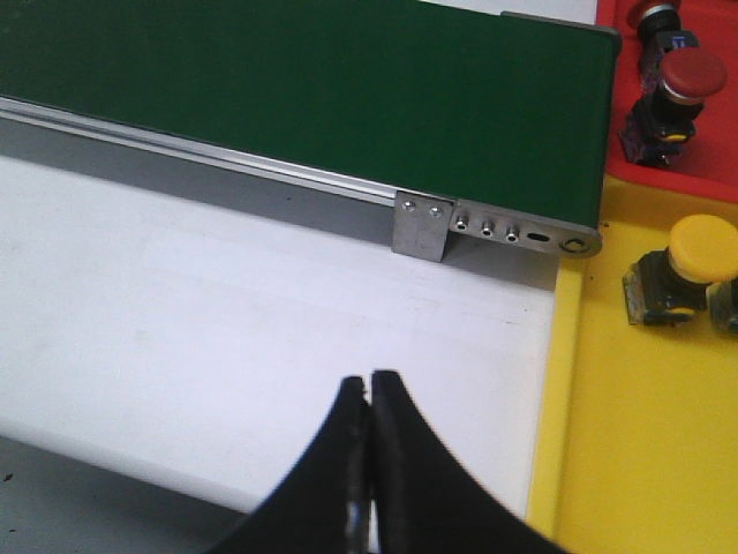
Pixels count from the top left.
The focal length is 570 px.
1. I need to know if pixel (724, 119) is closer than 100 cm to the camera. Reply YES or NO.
YES
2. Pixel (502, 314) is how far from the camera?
35.6 cm
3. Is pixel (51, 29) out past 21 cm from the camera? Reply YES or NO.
YES
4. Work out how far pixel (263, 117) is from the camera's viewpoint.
34.0 cm
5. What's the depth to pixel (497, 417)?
32.7 cm
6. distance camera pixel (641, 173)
36.4 cm
